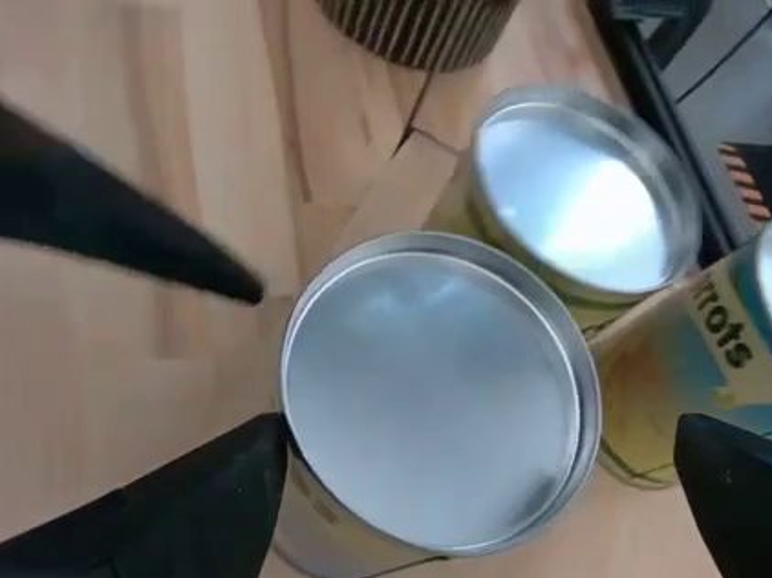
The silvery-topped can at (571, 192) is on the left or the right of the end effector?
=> Right
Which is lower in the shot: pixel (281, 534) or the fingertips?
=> Pixel (281, 534)
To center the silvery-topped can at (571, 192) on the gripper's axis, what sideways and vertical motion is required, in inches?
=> Right by 0.9 in; up by 1.4 in
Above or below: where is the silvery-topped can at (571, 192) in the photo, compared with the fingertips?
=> Above
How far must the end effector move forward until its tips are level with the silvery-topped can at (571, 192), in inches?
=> 2.2 in
